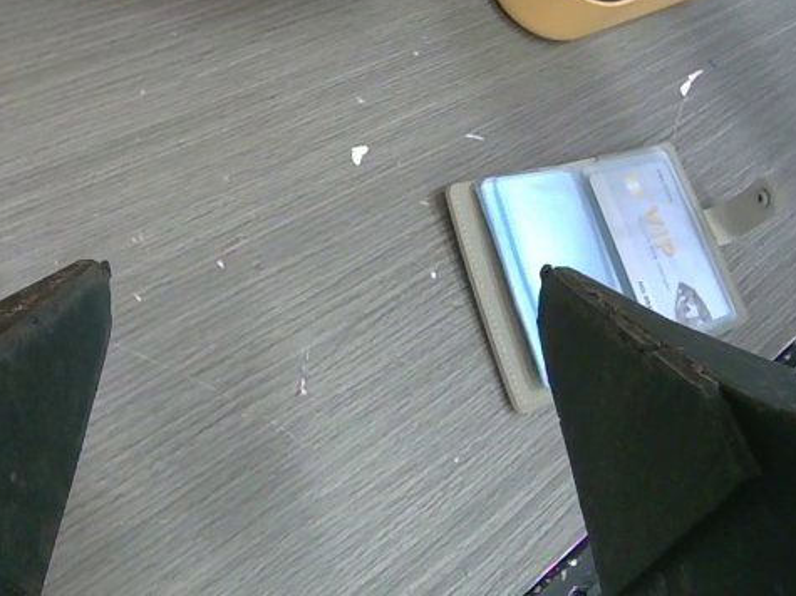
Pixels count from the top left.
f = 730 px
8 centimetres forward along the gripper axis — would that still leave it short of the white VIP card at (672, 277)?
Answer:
yes
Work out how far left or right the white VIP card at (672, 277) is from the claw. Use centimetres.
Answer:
17.0 centimetres right
